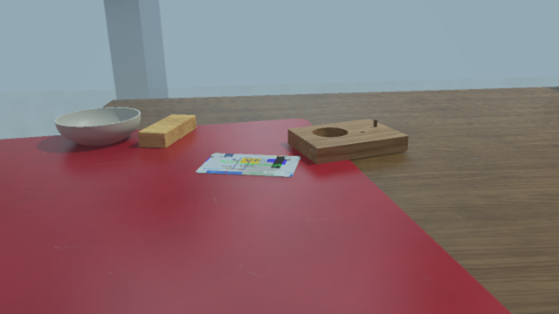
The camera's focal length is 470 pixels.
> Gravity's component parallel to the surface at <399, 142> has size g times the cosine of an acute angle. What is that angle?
0 deg.
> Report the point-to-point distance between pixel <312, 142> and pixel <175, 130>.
15.5 cm.
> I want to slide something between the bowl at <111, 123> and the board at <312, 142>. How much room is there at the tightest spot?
16.2 cm.
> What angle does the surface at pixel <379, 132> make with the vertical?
90 deg.
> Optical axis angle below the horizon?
19 deg.
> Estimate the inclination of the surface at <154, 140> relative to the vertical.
0 deg.
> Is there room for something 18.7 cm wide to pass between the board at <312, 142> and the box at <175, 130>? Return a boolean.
False
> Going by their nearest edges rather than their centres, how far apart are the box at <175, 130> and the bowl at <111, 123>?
1.3 cm.
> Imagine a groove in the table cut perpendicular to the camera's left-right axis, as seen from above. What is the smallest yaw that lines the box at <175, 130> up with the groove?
14 deg.
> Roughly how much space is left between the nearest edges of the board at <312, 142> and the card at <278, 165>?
0.7 cm.
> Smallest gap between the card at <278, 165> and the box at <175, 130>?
5.6 cm.
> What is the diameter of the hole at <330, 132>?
3.6 cm.
